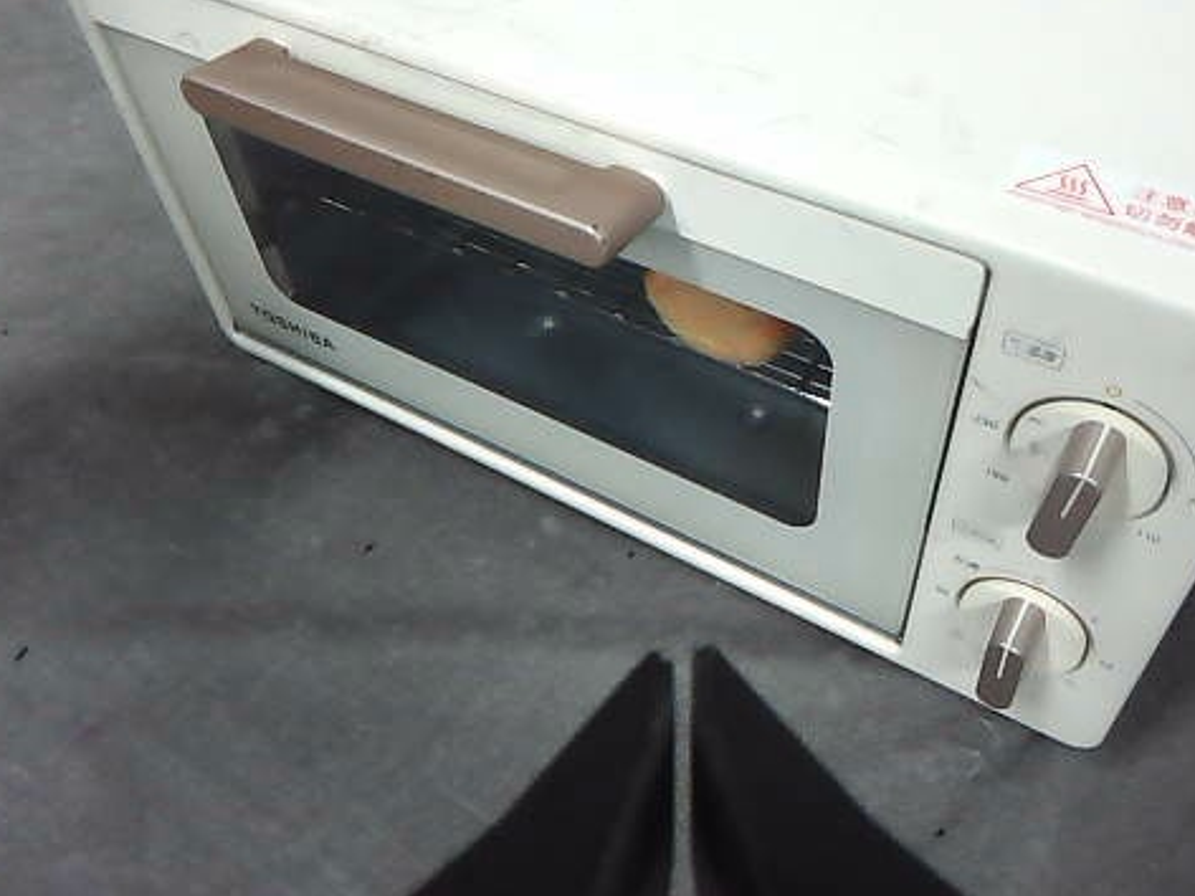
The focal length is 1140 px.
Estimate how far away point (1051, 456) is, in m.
0.266
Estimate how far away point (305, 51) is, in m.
0.311
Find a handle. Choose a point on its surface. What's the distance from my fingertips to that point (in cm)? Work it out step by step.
Where the fingertips would meet: at (685, 688), depth ≈ 12.3 cm
Handle: at (573, 208), depth ≈ 26.1 cm
Forward = object depth - fingertip depth = 26.1 - 12.3 = 13.8 cm
Right of the fingertips ≈ -2.4 cm
Down from the fingertips ≈ -7.7 cm
Total distance = sqrt(forward^2 + right^2 + down^2) = sqrt(13.8^2 + (-2.4)^2 + (-7.7)^2) = 16.0 cm
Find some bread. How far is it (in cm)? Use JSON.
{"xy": [738, 335], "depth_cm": 33.2}
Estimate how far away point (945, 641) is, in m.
0.345
